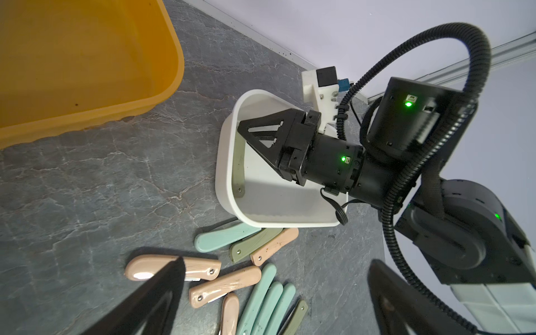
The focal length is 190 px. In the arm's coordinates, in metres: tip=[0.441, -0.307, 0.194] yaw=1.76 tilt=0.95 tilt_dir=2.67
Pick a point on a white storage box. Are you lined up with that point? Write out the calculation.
White storage box: pixel (221, 174)
Going straight down, the gripper lands at: (176, 237)
Error right in the image ≈ 0.032 m
Error up in the image ≈ 0.068 m
Image right, in the arm's axes = (cos(yaw), sin(yaw)) = (cos(1.76), sin(1.76)) = (-0.188, 0.982)
Image up, in the arm's axes = (-sin(yaw), cos(yaw)) = (-0.982, -0.188)
Move = error right × image right + error up × image up = 0.032 × (-0.188, 0.982) + 0.068 × (-0.982, -0.188) = (-0.073, 0.019) m
Goal = tip + move = (0.441, -0.307) + (-0.073, 0.019) = (0.368, -0.288) m
Length of the move = √((-0.073)² + 0.019²) = 0.075 m
Lined up (within 0.02 m)? 0.075 ≥ 0.02, so no
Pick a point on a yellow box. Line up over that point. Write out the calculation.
Yellow box: pixel (87, 118)
Going straight down, the gripper lands at: (176, 237)
Error right in the image ≈ -0.087 m
Error up in the image ≈ 0.090 m
Image right, in the arm's axes = (cos(yaw), sin(yaw)) = (cos(1.76), sin(1.76)) = (-0.188, 0.982)
Image up, in the arm's axes = (-sin(yaw), cos(yaw)) = (-0.982, -0.188)
Move = error right × image right + error up × image up = -0.087 × (-0.188, 0.982) + 0.090 × (-0.982, -0.188) = (-0.072, -0.102) m
Goal = tip + move = (0.441, -0.307) + (-0.072, -0.102) = (0.369, -0.409) m
Length of the move = √((-0.072)² + (-0.102)²) = 0.125 m
Lined up before the move (within 0.02 m)? 0.125 ≥ 0.02, so no
